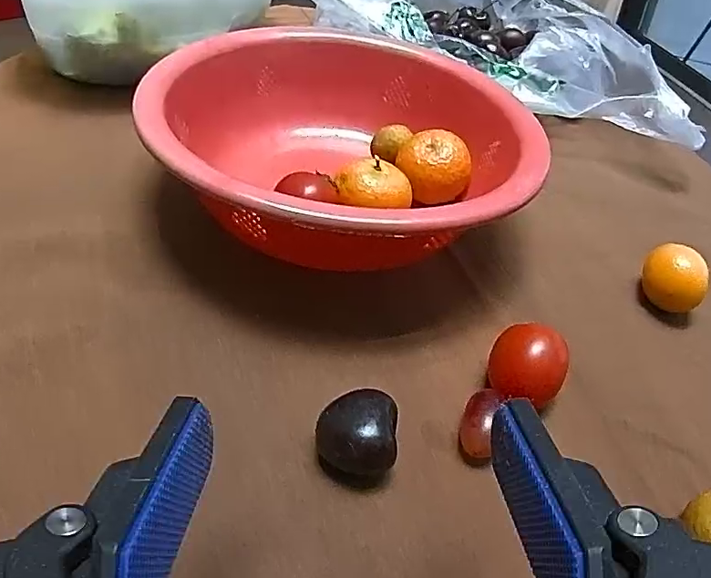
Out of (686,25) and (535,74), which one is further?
(686,25)

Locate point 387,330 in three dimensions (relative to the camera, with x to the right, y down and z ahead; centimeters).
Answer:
(1.3, 1.7, 23.4)

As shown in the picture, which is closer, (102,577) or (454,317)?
(102,577)

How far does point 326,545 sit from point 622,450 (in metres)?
0.123

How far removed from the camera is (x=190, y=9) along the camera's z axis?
31.2 cm

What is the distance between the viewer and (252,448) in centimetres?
18.6

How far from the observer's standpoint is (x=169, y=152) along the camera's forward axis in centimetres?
20.1

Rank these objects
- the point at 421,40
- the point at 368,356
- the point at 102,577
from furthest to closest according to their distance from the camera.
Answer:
the point at 421,40, the point at 368,356, the point at 102,577

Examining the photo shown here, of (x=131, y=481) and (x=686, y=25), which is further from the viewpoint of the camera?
(x=686, y=25)

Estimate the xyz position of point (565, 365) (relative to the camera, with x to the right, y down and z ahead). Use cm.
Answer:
(8.0, 2.9, 20.4)

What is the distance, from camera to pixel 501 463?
109 millimetres

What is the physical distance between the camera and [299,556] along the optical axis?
161mm

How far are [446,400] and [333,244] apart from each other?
0.242ft

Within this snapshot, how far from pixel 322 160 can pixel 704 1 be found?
305.5 centimetres

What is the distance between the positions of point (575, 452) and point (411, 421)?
0.218ft

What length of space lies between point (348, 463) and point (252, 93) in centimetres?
22.6

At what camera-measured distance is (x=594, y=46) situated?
39.6 cm

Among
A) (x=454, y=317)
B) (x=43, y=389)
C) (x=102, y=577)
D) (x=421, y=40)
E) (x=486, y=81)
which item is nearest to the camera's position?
(x=102, y=577)

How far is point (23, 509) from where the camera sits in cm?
15.2

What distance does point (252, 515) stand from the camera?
0.168 metres

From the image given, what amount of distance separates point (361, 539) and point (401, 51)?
271mm

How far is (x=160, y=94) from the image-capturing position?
0.782ft

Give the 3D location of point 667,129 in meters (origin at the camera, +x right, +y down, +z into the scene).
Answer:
(0.226, -0.113, 0.351)
